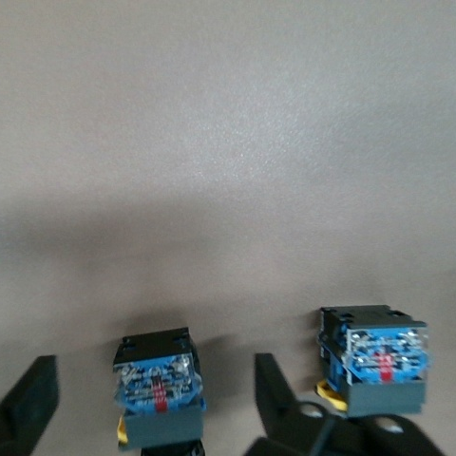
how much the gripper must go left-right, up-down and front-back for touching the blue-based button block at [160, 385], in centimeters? 0.3 centimeters to the right, then 0.1 centimeters down, then 1.7 centimeters back
